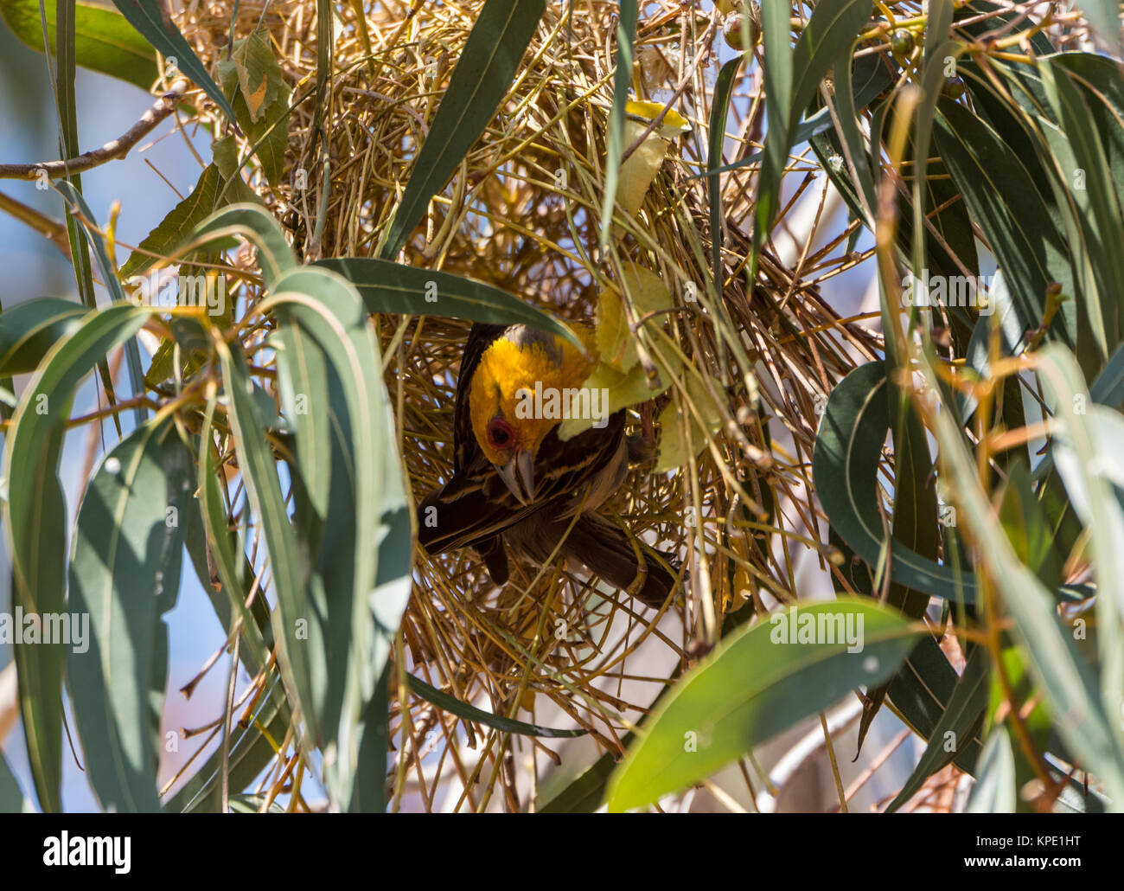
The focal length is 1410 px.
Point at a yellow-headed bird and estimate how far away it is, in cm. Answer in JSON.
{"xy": [535, 467], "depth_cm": 27.9}
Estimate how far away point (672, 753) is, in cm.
18.9
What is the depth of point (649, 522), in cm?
29.5
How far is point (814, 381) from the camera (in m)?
0.250
